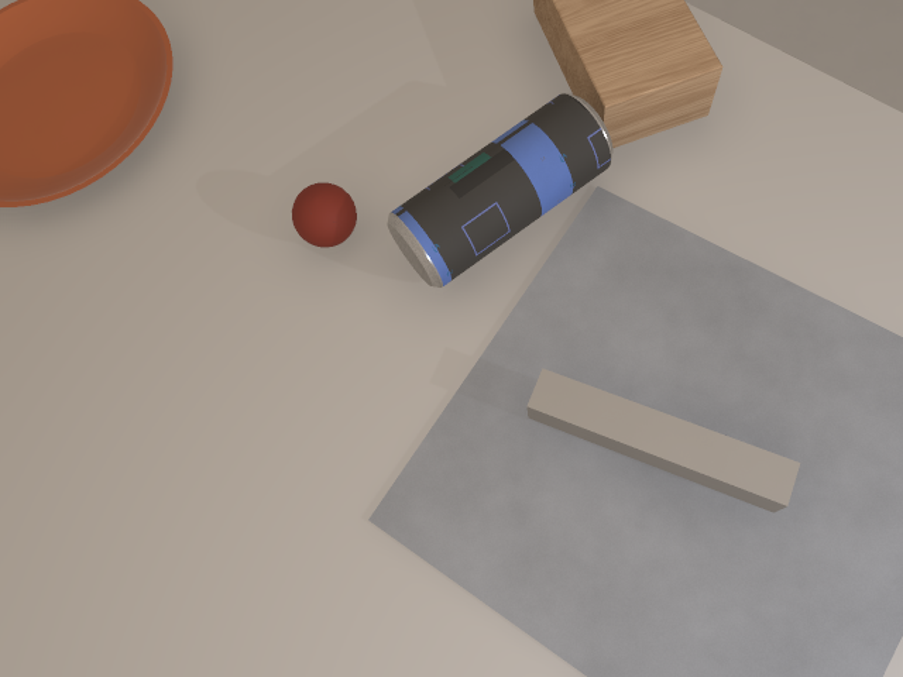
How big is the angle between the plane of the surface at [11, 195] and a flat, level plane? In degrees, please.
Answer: 29°
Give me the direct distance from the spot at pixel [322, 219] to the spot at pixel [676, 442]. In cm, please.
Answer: 23.7 cm
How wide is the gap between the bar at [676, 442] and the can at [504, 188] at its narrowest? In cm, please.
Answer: 7.7 cm
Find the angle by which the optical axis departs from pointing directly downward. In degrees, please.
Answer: 22°
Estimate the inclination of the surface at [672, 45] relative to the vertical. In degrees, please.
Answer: 90°
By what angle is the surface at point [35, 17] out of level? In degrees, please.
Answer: 26°
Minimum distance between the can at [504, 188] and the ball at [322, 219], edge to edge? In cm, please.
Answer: 2.5 cm
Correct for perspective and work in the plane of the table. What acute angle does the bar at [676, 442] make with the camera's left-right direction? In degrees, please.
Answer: 24°
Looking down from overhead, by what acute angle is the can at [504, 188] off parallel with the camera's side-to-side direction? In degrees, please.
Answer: 36°
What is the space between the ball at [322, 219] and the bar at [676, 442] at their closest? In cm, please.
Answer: 14.9 cm
